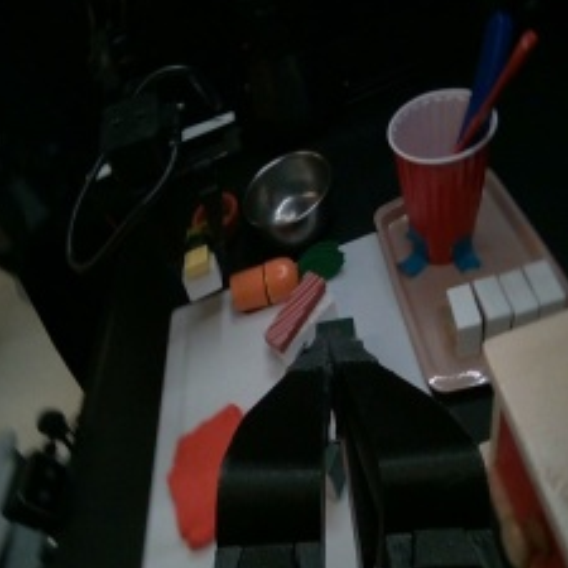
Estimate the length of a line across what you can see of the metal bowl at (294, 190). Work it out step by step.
Physical span ≈ 11.5 cm
Edges: (273, 237), (298, 153)
Apparent span = √((298 - 273)² + (237 - 153)²) = 88 px
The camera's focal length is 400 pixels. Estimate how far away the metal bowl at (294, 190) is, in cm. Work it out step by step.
Distance from the camera = focal length × physical span / apparent span = 400 × 11.5 / 88 = 52.3 cm
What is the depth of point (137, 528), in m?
0.352
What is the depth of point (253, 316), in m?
0.455
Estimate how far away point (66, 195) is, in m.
0.748
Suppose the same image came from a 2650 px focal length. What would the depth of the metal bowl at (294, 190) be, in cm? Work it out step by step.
Distance from the camera = focal length × physical span / apparent span = 2650 × 11.5 / 88 = 346.3 cm
